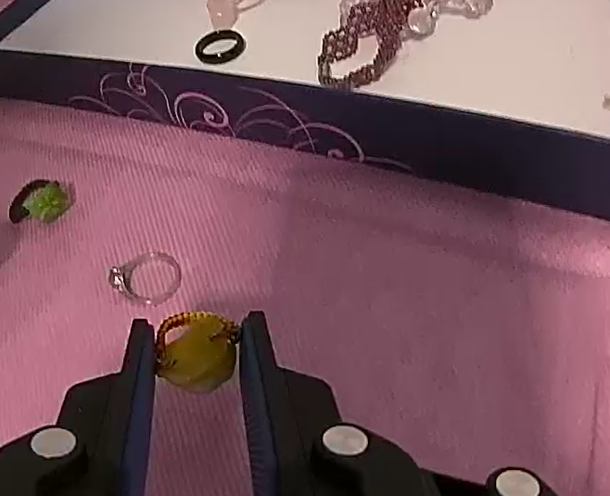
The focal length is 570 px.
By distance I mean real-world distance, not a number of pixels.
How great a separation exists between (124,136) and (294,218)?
0.275 feet

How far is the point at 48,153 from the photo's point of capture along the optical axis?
21.4 cm

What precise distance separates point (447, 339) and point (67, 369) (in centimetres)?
10.7

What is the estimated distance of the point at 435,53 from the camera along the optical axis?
21.8 centimetres

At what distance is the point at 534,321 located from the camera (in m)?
0.145

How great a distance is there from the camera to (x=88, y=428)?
0.084m

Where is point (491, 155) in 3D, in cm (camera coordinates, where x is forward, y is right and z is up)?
(16.0, 5.6, 2.6)

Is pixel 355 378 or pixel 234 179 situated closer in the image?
pixel 355 378

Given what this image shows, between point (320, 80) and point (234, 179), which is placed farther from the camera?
point (320, 80)

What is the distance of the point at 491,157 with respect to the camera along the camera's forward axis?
0.161 meters

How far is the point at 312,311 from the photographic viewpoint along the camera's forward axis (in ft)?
0.514

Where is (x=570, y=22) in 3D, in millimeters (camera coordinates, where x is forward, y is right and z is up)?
(221, 123, 95)

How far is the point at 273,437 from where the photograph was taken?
3.39 inches

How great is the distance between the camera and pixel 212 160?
19.8 cm

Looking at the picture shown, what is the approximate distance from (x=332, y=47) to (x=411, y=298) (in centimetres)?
11.8

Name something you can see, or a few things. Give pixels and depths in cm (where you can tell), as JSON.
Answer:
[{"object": "box", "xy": [321, 120], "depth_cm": 17.8}, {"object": "yellow pendant", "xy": [197, 359], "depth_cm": 12.0}, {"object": "silver ring", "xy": [146, 275]}]

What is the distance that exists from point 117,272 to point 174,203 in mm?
31

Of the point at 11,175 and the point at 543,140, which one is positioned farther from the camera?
the point at 11,175
